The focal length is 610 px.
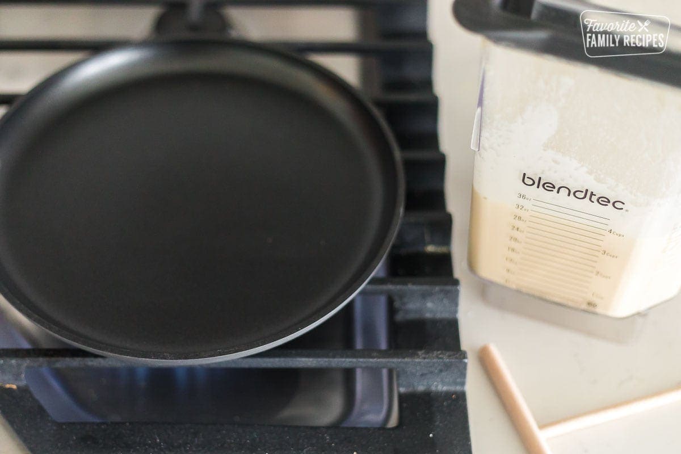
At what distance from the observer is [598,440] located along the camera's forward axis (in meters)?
0.44

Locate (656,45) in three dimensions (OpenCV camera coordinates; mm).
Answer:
(172, -99, 333)

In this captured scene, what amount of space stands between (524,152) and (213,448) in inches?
11.4

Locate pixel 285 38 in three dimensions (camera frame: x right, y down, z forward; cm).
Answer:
(-7, -23, 76)

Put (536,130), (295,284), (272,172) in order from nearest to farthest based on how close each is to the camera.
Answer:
(536,130) → (295,284) → (272,172)

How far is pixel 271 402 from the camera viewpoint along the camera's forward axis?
1.56 feet

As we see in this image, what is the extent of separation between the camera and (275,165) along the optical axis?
0.57 metres

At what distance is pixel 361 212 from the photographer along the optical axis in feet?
1.70

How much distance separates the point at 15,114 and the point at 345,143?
31cm

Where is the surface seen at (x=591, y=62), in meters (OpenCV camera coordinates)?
(0.14, -0.09, 0.33)

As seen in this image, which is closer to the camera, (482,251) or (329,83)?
(482,251)

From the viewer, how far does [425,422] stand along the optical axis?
1.45ft

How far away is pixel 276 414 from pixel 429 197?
0.77 feet

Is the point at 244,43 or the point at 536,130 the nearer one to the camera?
the point at 536,130

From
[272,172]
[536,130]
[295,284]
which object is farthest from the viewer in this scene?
[272,172]

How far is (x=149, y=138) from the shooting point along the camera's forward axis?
59 cm

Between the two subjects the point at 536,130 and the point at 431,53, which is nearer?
the point at 536,130

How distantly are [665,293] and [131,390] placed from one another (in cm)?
42

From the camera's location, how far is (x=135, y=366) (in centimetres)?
44

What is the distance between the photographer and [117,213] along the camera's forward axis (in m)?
0.53

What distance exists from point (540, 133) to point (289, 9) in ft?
1.62

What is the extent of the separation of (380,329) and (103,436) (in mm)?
228

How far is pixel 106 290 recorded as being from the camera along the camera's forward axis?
47cm
